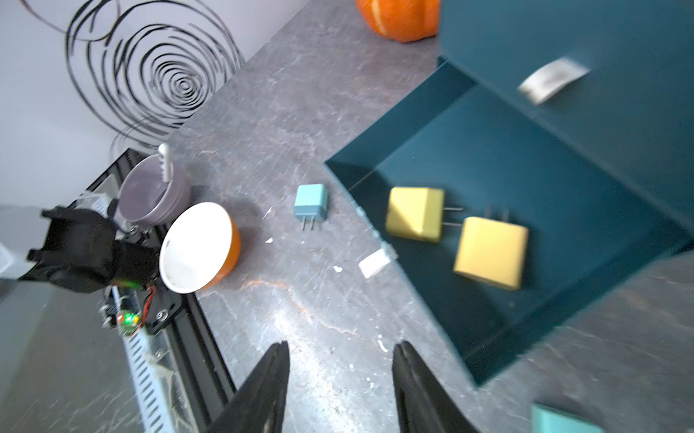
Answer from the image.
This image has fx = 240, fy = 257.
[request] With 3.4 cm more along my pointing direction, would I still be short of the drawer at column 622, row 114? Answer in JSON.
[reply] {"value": true}
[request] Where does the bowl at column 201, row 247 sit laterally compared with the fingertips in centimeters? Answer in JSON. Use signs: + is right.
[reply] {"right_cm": -21.5}
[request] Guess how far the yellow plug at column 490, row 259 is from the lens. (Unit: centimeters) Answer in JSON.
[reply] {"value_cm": 17.9}
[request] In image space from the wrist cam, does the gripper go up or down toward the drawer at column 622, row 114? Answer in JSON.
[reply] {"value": "up"}
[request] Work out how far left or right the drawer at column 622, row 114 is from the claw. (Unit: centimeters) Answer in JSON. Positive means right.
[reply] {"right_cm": 12.9}
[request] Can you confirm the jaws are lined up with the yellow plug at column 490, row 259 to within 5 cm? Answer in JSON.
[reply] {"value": false}
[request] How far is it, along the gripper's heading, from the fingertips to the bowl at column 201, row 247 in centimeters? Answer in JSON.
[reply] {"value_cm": 24.8}
